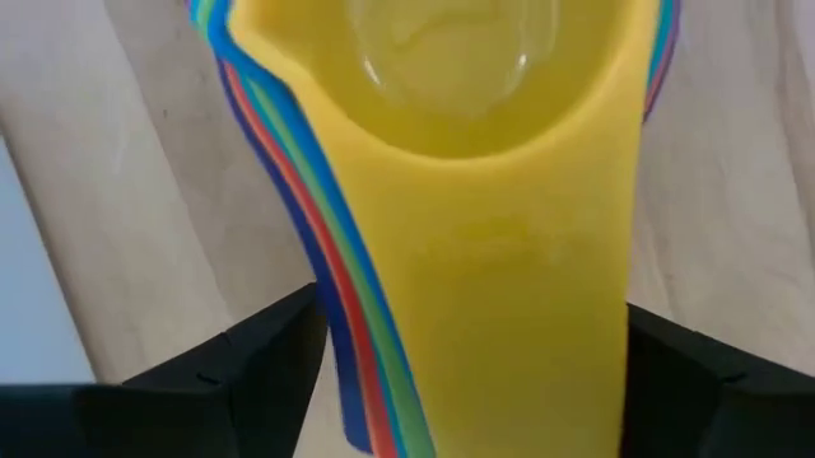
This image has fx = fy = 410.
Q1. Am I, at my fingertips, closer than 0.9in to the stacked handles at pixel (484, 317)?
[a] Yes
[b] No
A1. [b] No

